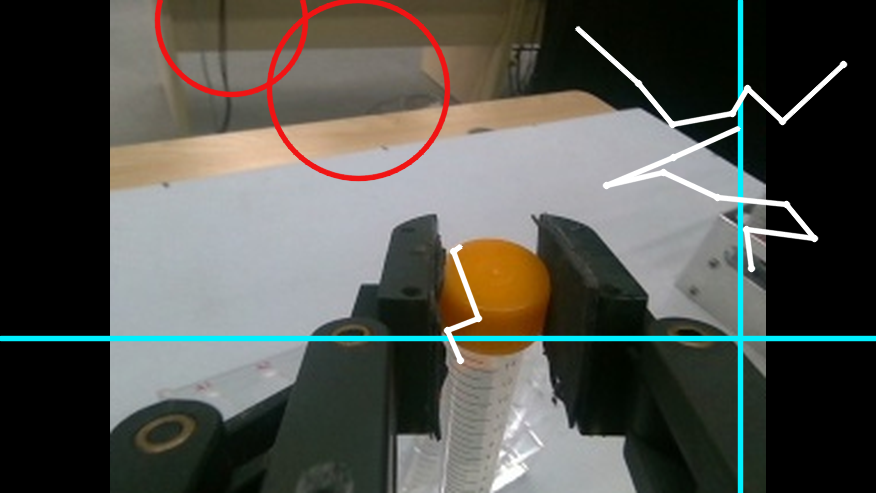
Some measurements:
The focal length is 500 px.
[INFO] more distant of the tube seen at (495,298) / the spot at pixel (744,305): spot at pixel (744,305)
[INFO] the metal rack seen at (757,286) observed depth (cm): 35.7
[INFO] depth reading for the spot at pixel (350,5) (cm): 152.7
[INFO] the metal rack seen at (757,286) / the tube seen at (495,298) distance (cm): 34.3
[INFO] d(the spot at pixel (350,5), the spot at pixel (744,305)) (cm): 148.0
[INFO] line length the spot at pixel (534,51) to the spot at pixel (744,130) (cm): 101.6
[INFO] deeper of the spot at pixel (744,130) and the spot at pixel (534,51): spot at pixel (534,51)
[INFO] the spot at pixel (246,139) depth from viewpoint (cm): 50.6
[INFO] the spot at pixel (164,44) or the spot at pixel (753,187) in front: spot at pixel (753,187)
